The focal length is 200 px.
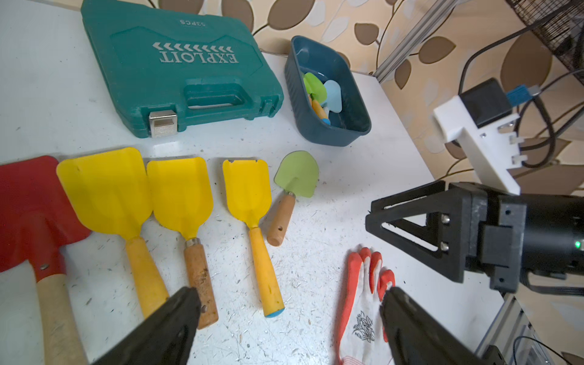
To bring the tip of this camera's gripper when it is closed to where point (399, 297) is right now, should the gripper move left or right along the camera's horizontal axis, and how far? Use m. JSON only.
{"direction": "right", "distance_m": 0.044}

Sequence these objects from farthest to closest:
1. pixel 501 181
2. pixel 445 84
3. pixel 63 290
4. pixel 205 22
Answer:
pixel 445 84, pixel 205 22, pixel 63 290, pixel 501 181

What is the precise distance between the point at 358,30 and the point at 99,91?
605 millimetres

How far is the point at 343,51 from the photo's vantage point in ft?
2.006

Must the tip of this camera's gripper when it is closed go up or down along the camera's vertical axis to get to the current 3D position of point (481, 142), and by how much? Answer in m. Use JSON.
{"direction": "up", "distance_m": 0.079}

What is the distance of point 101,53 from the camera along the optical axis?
0.251 meters

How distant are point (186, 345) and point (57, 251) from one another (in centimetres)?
21.1

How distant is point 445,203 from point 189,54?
365 millimetres

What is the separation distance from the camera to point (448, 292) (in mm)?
429

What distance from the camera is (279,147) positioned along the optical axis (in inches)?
15.11

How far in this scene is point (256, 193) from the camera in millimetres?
311

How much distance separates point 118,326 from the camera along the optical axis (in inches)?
7.76

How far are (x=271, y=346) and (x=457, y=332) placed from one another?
385 millimetres

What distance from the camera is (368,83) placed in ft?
2.188

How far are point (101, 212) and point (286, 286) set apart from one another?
0.771 ft

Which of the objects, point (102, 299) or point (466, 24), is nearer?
point (102, 299)

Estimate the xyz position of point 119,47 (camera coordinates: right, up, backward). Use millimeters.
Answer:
(-220, 162, -261)

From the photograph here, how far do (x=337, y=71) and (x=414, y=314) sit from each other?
1.809ft

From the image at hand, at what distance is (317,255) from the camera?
0.326m

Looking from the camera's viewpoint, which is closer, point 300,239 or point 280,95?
point 300,239

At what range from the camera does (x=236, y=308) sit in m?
0.247

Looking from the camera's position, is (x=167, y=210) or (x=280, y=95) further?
(x=280, y=95)

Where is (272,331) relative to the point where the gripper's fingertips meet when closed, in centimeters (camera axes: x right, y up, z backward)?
(-2.3, -12.4, -15.9)

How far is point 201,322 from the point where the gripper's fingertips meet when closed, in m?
0.164

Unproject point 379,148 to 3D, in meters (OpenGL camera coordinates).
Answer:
(0.234, 0.082, -0.539)

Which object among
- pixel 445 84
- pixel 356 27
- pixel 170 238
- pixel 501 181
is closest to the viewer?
pixel 501 181

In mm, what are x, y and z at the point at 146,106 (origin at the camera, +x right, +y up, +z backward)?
(-174, 84, -244)
